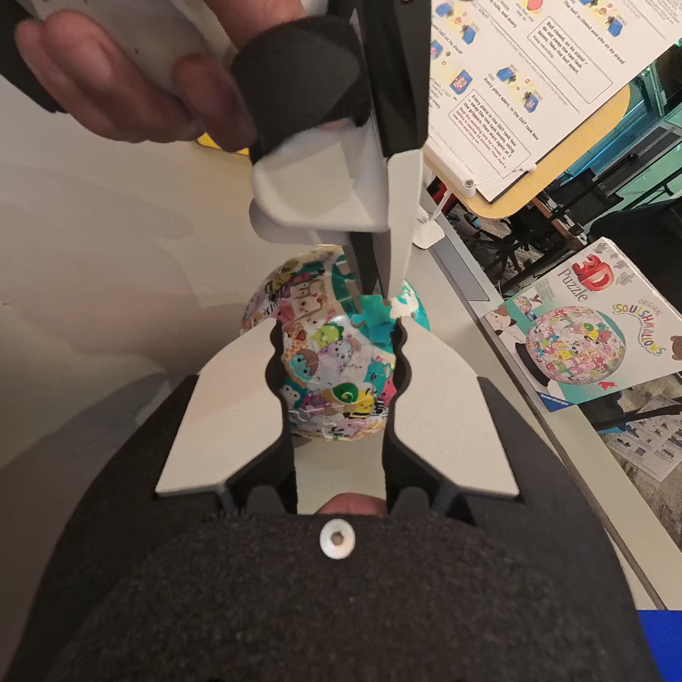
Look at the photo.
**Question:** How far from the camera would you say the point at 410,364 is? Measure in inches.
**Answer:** Looks like 3.8 inches.

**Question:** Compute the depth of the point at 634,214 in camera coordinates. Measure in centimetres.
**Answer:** 118.5 centimetres or so.

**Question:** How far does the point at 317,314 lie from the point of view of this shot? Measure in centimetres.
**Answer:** It's roughly 14.4 centimetres from the lens.

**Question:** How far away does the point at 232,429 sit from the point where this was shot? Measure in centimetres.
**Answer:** About 7.3 centimetres.

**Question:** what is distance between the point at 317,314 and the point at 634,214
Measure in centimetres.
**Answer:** Straight line: 169.0 centimetres.

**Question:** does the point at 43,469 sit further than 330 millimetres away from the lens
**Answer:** No

